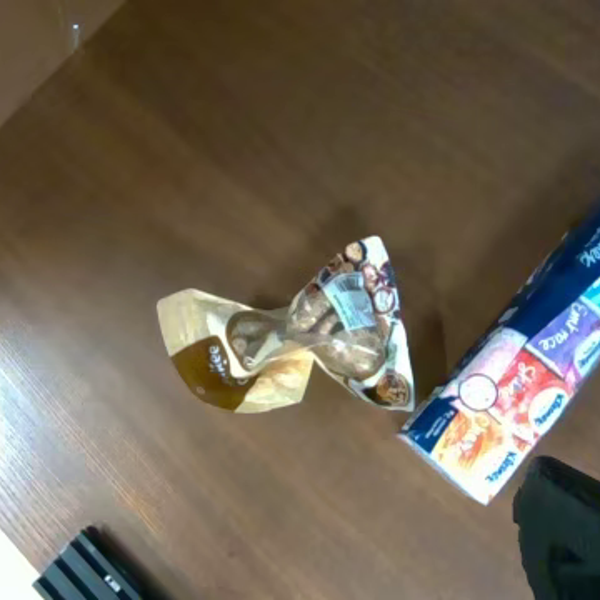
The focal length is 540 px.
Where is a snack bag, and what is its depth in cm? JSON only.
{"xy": [247, 350], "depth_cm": 44.3}
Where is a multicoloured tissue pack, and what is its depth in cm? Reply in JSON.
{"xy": [487, 415], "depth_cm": 39.7}
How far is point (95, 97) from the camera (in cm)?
56.8
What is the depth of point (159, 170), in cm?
54.0
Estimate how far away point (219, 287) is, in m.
0.506
